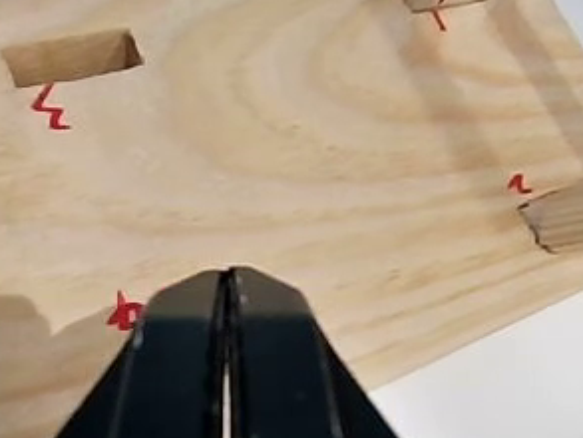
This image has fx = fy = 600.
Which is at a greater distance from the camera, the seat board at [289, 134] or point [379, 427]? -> The seat board at [289, 134]
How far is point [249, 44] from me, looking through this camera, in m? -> 0.186 m
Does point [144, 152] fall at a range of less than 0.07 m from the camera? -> No
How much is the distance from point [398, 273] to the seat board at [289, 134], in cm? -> 5.1 cm
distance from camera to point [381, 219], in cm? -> 18.0 cm
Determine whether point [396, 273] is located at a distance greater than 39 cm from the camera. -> No
